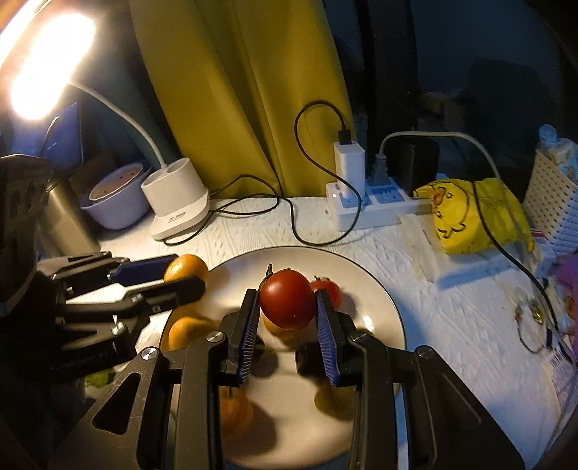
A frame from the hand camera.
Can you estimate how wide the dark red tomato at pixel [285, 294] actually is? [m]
0.029 m wide.

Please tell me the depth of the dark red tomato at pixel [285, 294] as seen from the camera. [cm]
Estimated at 10.9 cm.

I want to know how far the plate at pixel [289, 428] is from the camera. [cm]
It's about 10.5 cm away.

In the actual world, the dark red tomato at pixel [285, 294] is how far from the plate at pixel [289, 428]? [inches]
3.8 in or so.

